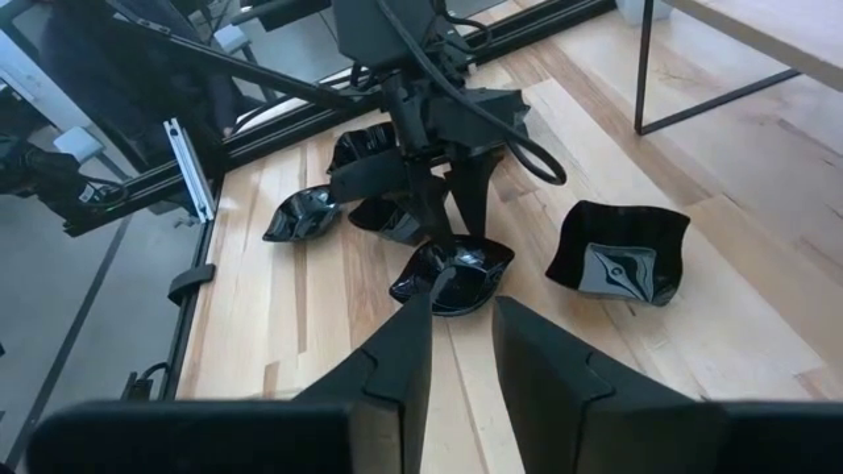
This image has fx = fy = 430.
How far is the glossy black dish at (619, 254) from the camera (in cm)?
35.3
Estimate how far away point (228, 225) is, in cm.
57.1
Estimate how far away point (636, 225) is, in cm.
34.3
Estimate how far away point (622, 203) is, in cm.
38.7
